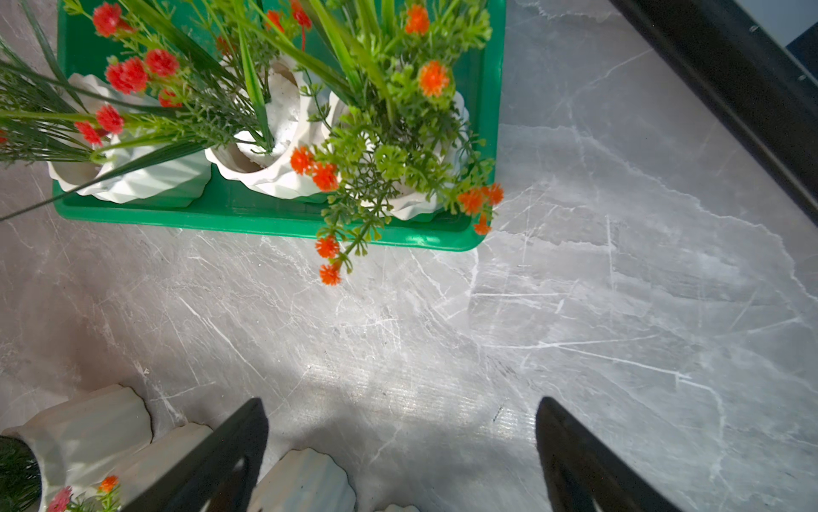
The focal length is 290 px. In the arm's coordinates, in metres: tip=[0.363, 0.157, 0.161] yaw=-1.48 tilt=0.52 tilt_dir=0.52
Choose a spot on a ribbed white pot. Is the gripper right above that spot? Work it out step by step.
Ribbed white pot: pixel (86, 432)
Where the gripper would land: (442, 316)
Gap right in the image ≈ -0.321 m
Gap up in the image ≈ -0.110 m
Image right, in the arm's axes = (cos(yaw), sin(yaw)) = (cos(-1.48), sin(-1.48)) = (0.091, -0.996)
Image up, in the arm's axes = (-sin(yaw), cos(yaw)) = (0.996, 0.091)
Move = gap right × image right + gap up × image up = -0.321 × (0.091, -0.996) + (-0.110) × (0.996, 0.091) = (-0.139, 0.310) m
Goal = tip + move = (0.363, 0.157) + (-0.139, 0.310) = (0.224, 0.467) m
Length of the move = √((-0.139)² + 0.310²) = 0.340 m
Lined up (within 0.02 m)? 0.340 ≥ 0.02, so no
